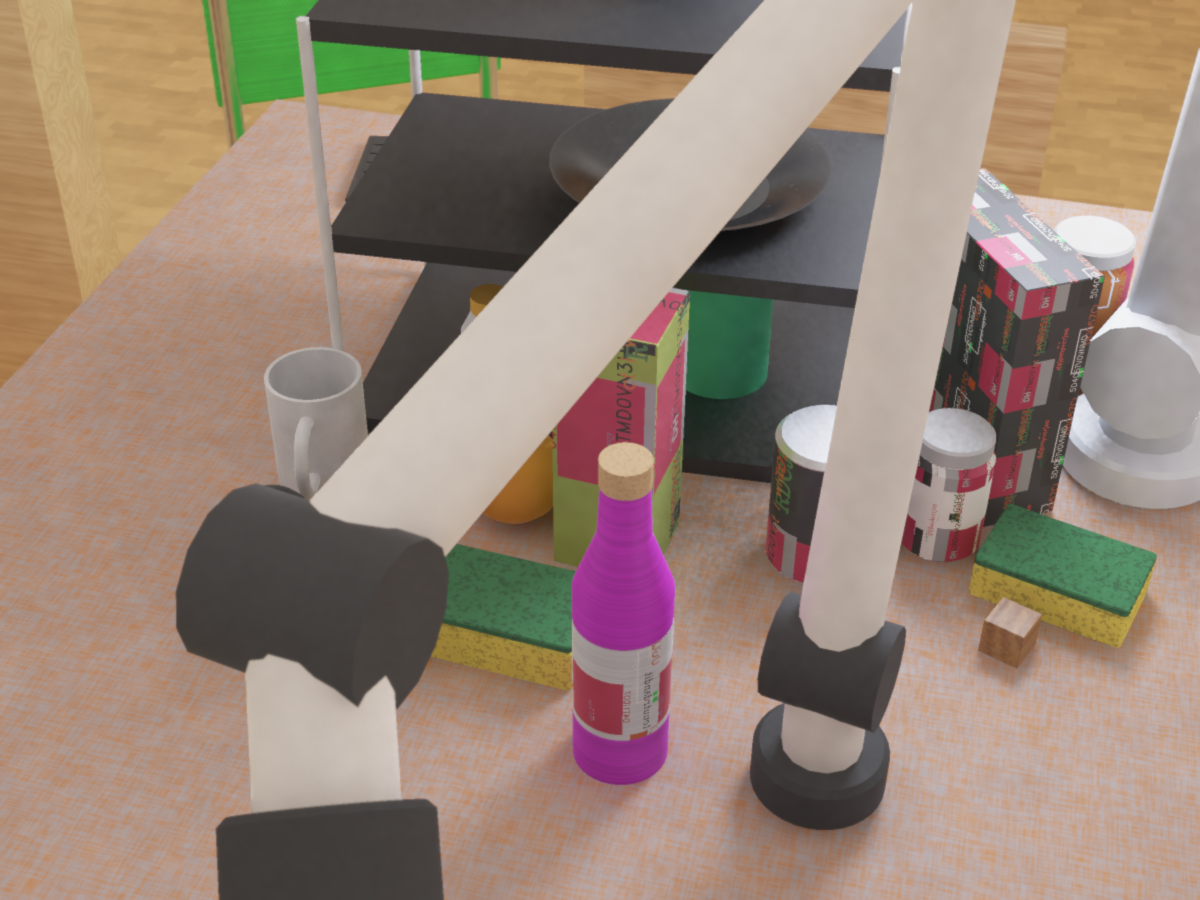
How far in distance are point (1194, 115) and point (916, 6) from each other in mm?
368

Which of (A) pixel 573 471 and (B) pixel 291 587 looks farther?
(A) pixel 573 471

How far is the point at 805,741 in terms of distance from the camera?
97.7 cm

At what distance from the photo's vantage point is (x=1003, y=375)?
114.7 centimetres

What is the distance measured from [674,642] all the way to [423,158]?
438 mm

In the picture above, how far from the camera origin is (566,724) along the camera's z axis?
1.06 m

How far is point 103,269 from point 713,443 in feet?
4.96

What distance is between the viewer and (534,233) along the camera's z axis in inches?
47.41

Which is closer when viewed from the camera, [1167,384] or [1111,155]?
[1167,384]

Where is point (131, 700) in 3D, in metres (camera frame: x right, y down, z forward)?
(-0.304, 0.163, 1.078)

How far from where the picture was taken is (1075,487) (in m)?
1.26

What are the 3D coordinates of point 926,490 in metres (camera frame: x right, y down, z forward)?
(0.226, 0.028, 1.153)

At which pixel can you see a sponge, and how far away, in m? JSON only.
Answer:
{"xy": [1063, 574], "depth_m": 1.129}

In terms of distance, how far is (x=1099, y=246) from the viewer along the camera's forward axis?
4.101 ft

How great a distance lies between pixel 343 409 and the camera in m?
1.20

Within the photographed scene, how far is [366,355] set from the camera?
4.577ft

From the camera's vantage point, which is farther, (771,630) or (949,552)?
(949,552)

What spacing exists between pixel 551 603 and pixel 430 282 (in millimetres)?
456
